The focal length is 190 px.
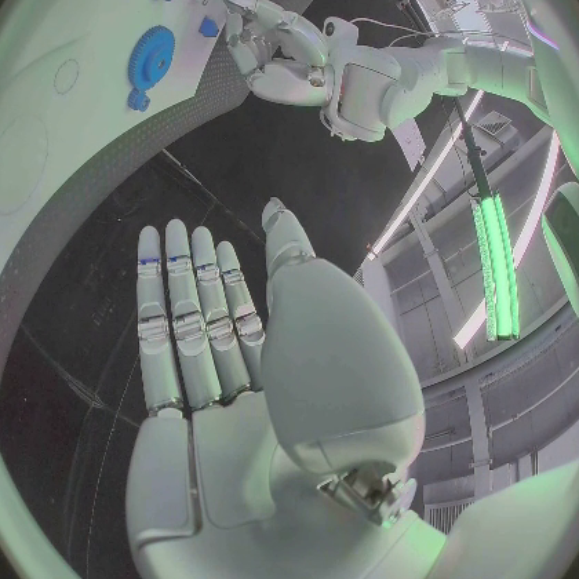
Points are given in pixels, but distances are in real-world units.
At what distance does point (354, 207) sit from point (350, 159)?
0.778 feet

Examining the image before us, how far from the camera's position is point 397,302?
266.4cm

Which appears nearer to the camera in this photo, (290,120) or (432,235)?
(290,120)

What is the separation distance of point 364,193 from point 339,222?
213 mm

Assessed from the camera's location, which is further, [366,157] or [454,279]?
[454,279]

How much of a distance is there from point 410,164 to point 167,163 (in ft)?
4.621

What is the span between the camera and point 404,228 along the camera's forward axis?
8.028ft

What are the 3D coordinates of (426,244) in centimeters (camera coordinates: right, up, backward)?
(183.2, 45.8, -205.5)

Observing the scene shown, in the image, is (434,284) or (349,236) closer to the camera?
(349,236)

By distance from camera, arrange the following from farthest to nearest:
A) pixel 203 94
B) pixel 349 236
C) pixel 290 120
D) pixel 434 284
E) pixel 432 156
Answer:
pixel 434 284 → pixel 432 156 → pixel 349 236 → pixel 290 120 → pixel 203 94

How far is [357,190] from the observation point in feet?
3.277

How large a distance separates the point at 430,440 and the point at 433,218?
2412 mm

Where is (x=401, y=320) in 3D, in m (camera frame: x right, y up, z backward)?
(1.728, -0.399, -2.553)

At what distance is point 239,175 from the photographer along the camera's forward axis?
2.770ft

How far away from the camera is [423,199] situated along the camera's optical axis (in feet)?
7.377

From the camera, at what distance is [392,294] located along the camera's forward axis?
2.649 meters

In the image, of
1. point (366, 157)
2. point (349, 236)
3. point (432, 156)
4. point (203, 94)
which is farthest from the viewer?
point (432, 156)

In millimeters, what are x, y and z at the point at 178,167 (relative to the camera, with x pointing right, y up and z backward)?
(-533, 461, -717)

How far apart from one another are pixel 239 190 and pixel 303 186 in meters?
0.345

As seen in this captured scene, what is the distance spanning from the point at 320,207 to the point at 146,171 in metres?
0.896

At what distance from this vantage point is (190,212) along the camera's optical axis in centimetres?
74.1

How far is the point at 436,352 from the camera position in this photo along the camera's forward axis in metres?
2.018

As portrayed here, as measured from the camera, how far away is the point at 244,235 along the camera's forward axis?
3.060ft
